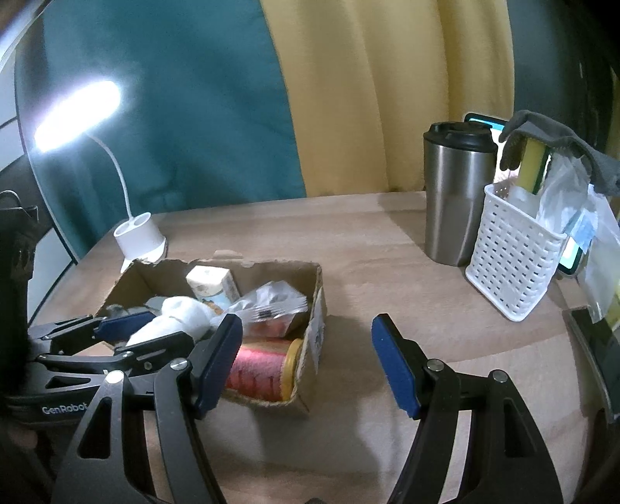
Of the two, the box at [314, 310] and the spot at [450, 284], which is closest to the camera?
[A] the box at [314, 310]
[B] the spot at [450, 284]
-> A
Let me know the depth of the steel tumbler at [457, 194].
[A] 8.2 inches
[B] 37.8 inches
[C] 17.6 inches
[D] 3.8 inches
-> A
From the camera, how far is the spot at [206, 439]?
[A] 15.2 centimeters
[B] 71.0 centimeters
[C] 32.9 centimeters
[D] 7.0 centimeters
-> A
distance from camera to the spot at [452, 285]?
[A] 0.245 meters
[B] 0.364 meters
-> A
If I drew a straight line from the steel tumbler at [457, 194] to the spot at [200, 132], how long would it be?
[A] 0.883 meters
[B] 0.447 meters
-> B
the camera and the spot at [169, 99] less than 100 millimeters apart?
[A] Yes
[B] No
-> B
